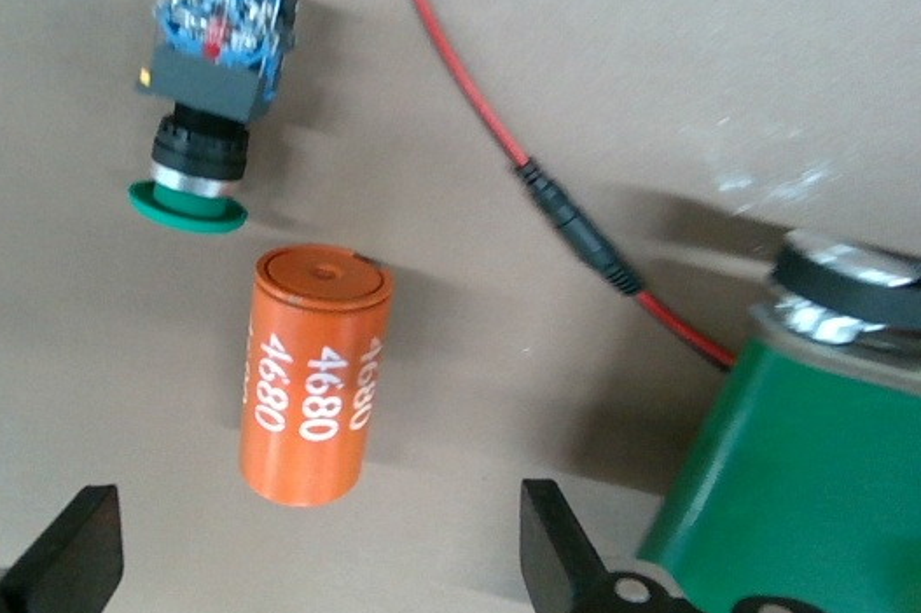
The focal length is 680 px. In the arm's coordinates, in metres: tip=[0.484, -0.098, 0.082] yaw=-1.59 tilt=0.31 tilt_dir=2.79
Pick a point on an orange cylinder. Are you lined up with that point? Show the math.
Orange cylinder: at (315, 379)
Going straight down, the gripper lands at: (352, 371)
Gap right in the picture ~ -0.012 m
Gap up in the picture ~ -0.001 m
Picture right, in the arm's axes = (cos(yaw), sin(yaw)) = (cos(-1.59), sin(-1.59)) = (-0.019, -1.000)
Picture up, in the arm's axes = (-sin(yaw), cos(yaw)) = (1.000, -0.019)
Move = gap right * picture right + gap up * picture up = -0.012 * (-0.019, -1.000) + (-0.001) * (1.000, -0.019) = (-0.001, 0.012) m
Goal = tip + move = (0.484, -0.098) + (-0.001, 0.012) = (0.483, -0.086) m
Length of the move = sqrt((-0.001)**2 + 0.012**2) = 0.012 m
Lined up (within 0.02 m)? 0.012 < 0.02, so yes
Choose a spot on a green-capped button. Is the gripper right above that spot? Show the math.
Green-capped button: at (210, 96)
Going straight down, the gripper lands at: (352, 371)
Gap right in the picture ~ -0.042 m
Gap up in the picture ~ 0.085 m
Picture right, in the arm's axes = (cos(yaw), sin(yaw)) = (cos(-1.59), sin(-1.59)) = (-0.019, -1.000)
Picture up, in the arm's axes = (-sin(yaw), cos(yaw)) = (1.000, -0.019)
Move = gap right * picture right + gap up * picture up = -0.042 * (-0.019, -1.000) + 0.085 * (1.000, -0.019) = (0.086, 0.040) m
Goal = tip + move = (0.484, -0.098) + (0.086, 0.040) = (0.570, -0.058) m
Length of the move = sqrt(0.086**2 + 0.040**2) = 0.095 m
Lined up (within 0.02 m)? 0.095 >= 0.02, so no
